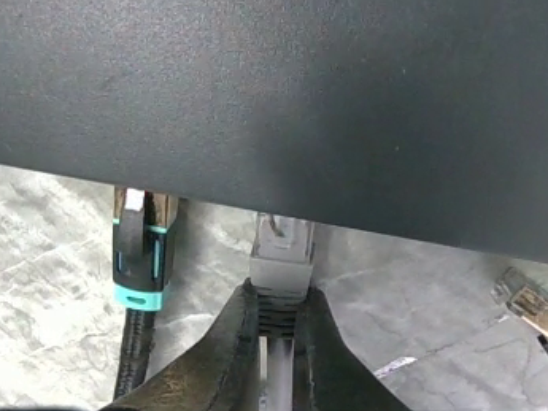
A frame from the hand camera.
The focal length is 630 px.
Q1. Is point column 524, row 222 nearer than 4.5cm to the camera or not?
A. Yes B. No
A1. B

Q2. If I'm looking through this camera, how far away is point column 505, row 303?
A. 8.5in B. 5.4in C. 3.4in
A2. B

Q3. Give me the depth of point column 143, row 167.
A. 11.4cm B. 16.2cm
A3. A

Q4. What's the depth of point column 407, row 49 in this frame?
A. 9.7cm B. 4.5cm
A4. A

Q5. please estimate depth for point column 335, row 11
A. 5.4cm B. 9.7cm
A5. B

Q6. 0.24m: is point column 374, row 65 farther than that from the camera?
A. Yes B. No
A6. B

